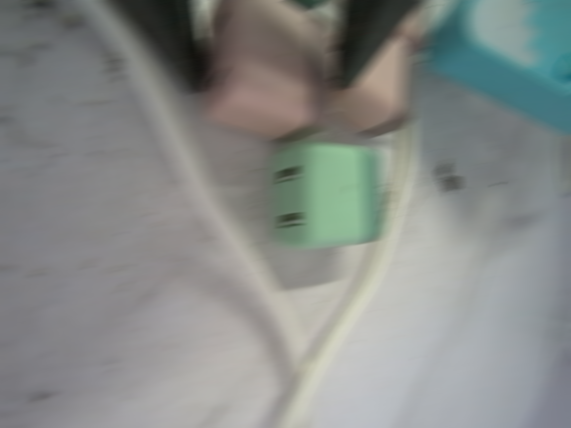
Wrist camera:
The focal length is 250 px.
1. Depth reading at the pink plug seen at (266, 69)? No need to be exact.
Roughly 8cm from the viewpoint.
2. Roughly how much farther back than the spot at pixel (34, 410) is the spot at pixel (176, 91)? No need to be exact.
The spot at pixel (176, 91) is 3cm farther back.
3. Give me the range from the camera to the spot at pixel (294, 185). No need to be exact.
About 10cm from the camera.
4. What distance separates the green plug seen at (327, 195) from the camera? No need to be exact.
Somewhere near 10cm.
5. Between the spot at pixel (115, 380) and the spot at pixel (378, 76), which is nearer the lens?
Looks like the spot at pixel (115, 380).
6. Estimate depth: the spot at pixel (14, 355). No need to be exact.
Depth: 6cm.
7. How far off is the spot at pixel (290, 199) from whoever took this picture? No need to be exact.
About 11cm.
